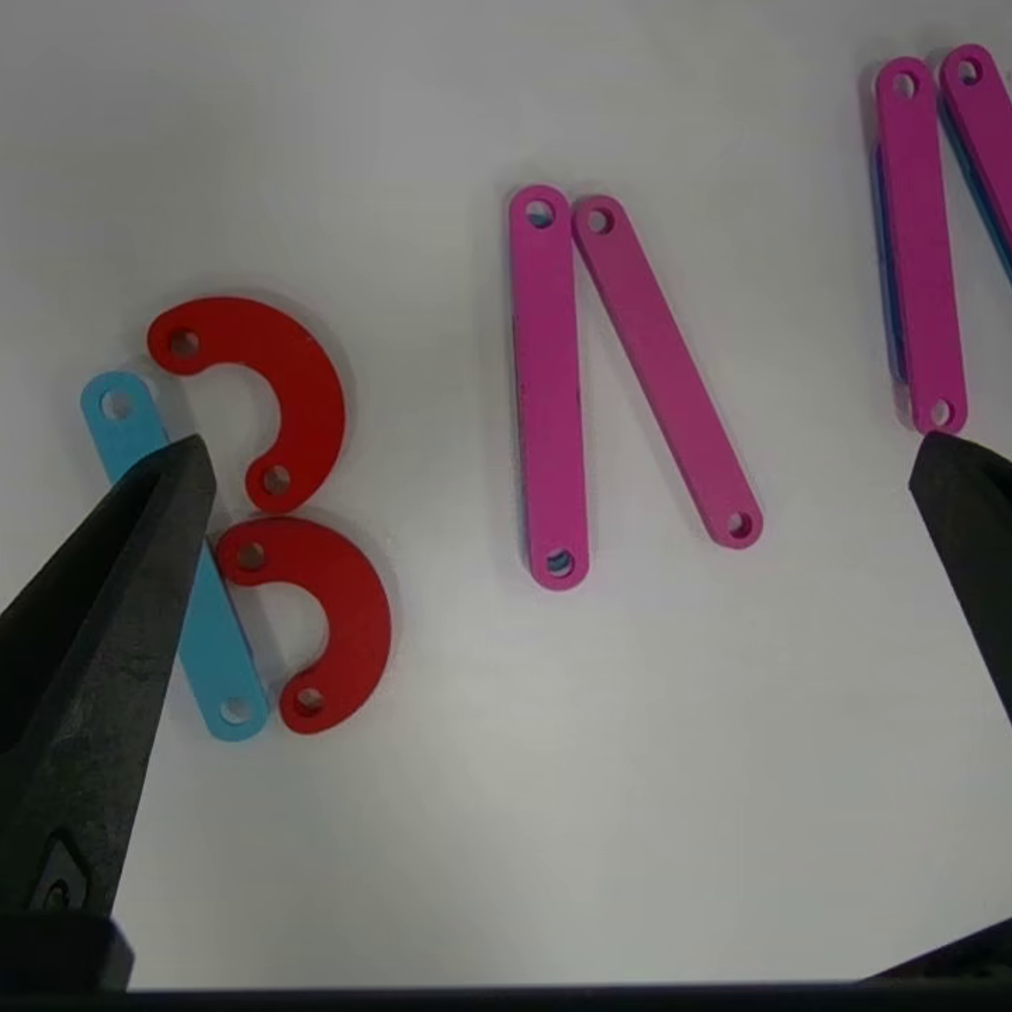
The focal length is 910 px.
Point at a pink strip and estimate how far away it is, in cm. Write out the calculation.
Pixel: (637, 307)
Endpoints: (588, 199), (745, 546)
Apparent span = √((745 - 588)² + (546 - 199)²) = 381 px
Actual span ≈ 12.9 cm
Depth = focal length × actual span / apparent span = 910 × 12.9 / 381 = 30.8 cm
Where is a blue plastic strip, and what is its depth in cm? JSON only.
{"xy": [118, 405], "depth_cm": 27.6}
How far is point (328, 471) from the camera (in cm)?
28.8
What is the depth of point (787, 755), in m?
0.325
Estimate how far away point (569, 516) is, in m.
0.297
